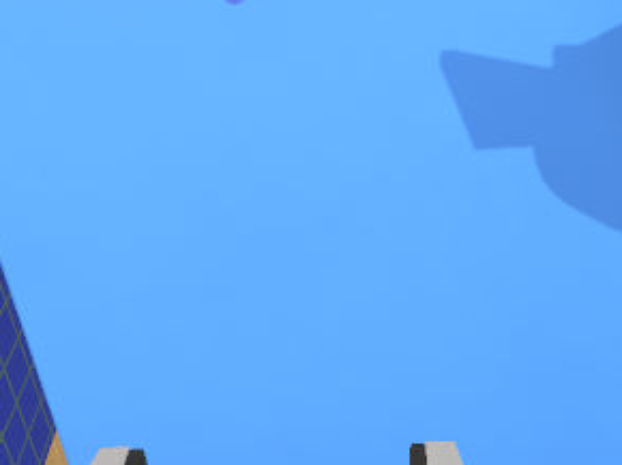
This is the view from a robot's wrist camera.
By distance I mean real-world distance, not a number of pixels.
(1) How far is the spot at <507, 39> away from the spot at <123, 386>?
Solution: 25.4 cm.
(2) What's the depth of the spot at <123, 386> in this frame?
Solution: 39.5 cm.
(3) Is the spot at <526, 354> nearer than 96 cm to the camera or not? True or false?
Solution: True.
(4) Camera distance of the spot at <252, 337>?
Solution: 38.0 cm.
